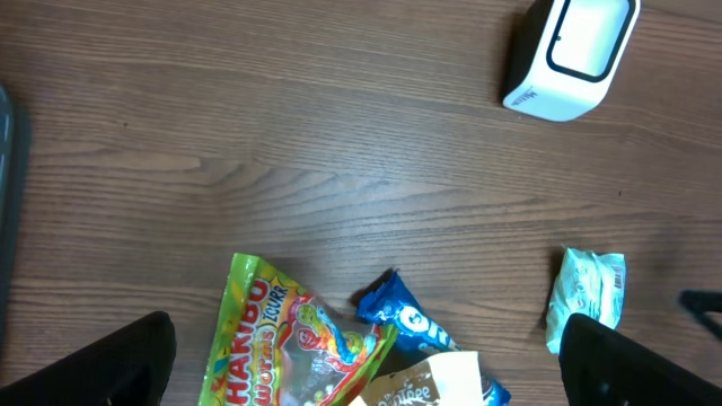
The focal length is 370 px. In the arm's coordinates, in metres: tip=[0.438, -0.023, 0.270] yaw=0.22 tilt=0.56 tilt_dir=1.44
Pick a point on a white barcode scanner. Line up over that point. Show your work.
White barcode scanner: at (575, 32)
Going straight down, the gripper lands at: (303, 254)
Offset right in the image ~ 0.250 m
Offset up in the image ~ 0.217 m
Image right, in the arm's axes = (cos(yaw), sin(yaw)) = (cos(0.22), sin(0.22)) = (0.976, 0.218)
Image up, in the arm's axes = (-sin(yaw), cos(yaw)) = (-0.218, 0.976)
Move = offset right * image right + offset up * image up = 0.250 * (0.976, 0.218) + 0.217 * (-0.218, 0.976) = (0.197, 0.266) m
Goal = tip + move = (0.438, -0.023) + (0.197, 0.266) = (0.635, 0.243) m
Length of the move = sqrt(0.197**2 + 0.266**2) = 0.331 m
Lined up to begin with (within 0.02 m)? 0.331 >= 0.02, so no
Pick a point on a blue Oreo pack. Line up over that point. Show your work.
Blue Oreo pack: at (389, 306)
Going straight down, the gripper lands at: (303, 254)
Offset right in the image ~ 0.080 m
Offset up in the image ~ -0.047 m
Image right, in the arm's axes = (cos(yaw), sin(yaw)) = (cos(0.22), sin(0.22)) = (0.976, 0.218)
Image up, in the arm's axes = (-sin(yaw), cos(yaw)) = (-0.218, 0.976)
Move = offset right * image right + offset up * image up = 0.080 * (0.976, 0.218) + (-0.047) * (-0.218, 0.976) = (0.088, -0.028) m
Goal = tip + move = (0.438, -0.023) + (0.088, -0.028) = (0.526, -0.051) m
Length of the move = sqrt(0.088**2 + (-0.028)**2) = 0.092 m
Lined up to begin with (within 0.02 m)? 0.092 >= 0.02, so no
